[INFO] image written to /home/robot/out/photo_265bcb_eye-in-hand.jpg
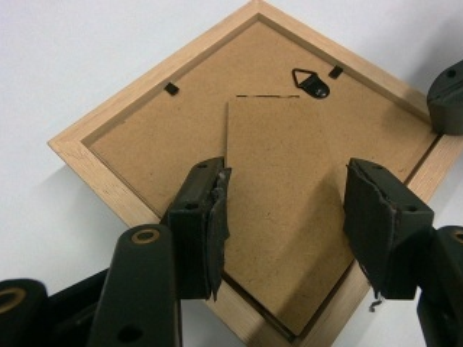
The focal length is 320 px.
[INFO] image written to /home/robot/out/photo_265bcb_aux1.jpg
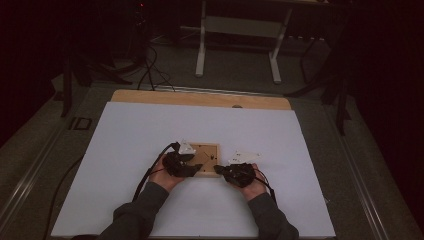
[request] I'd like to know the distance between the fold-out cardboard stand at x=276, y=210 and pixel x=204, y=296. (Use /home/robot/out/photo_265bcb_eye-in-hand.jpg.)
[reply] 34 millimetres
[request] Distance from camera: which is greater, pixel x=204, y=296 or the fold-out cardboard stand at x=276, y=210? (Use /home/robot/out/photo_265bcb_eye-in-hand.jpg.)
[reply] The fold-out cardboard stand at x=276, y=210
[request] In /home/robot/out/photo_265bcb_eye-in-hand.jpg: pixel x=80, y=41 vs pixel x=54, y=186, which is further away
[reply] Pixel x=80, y=41
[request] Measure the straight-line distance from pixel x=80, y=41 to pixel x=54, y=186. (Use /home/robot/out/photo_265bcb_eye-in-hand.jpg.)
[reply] 95 millimetres
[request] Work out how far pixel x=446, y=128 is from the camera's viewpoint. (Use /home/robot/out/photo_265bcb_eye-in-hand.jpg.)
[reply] 111 millimetres
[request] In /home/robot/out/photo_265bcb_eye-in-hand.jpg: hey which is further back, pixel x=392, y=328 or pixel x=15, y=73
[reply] Pixel x=15, y=73
